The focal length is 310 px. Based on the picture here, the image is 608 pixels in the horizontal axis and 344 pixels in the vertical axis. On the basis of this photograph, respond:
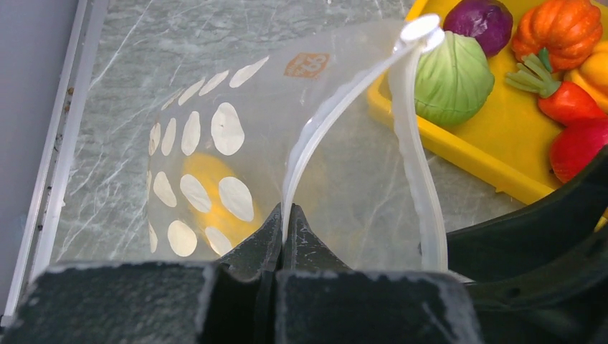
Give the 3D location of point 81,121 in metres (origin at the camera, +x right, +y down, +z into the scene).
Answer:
(-0.253, -0.060, 0.349)

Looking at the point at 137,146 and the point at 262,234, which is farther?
the point at 137,146

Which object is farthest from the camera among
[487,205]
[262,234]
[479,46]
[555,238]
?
[487,205]

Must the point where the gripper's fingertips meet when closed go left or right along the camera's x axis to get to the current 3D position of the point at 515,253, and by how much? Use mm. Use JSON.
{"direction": "right", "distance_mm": 128}

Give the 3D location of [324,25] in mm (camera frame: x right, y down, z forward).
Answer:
(27, -190, 393)

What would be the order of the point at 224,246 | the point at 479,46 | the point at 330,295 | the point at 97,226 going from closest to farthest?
the point at 330,295 → the point at 224,246 → the point at 479,46 → the point at 97,226

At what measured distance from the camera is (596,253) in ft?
0.310

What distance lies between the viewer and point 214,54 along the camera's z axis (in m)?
0.375

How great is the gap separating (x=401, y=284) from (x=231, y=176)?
161mm

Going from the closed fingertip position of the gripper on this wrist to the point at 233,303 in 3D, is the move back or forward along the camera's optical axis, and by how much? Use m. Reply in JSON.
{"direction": "back", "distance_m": 0.105}

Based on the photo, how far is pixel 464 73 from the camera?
29.4 cm

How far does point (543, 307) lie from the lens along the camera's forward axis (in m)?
0.099

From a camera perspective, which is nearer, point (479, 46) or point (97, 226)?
point (479, 46)

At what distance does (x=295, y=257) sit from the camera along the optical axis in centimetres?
8.3

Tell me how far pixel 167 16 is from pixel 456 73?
34.3cm

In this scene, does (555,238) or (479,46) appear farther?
(479,46)

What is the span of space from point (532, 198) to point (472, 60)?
0.530ft

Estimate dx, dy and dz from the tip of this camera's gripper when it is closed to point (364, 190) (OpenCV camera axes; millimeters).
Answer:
(76, 2, 202)

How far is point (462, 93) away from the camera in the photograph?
0.979 ft

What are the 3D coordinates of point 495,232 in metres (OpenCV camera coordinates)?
(0.111, 0.034, 0.178)

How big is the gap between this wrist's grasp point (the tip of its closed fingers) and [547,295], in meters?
0.101

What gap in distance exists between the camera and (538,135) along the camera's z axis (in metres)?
0.376

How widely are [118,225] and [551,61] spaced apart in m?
0.519

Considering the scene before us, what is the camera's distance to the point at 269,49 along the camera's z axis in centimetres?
38.0

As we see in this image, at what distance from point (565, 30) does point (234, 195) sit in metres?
0.391

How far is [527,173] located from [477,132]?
0.074m

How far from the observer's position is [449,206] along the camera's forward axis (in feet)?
1.159
